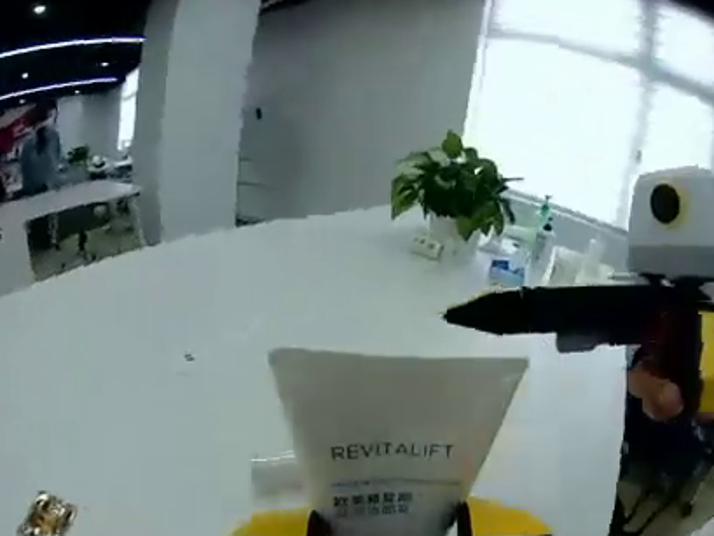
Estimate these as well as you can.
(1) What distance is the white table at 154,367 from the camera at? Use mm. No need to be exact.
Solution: 464 mm.
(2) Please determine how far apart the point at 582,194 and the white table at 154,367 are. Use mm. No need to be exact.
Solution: 2424 mm.
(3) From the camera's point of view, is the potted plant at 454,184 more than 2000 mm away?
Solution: No.
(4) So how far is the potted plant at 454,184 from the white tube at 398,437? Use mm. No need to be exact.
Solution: 997 mm.
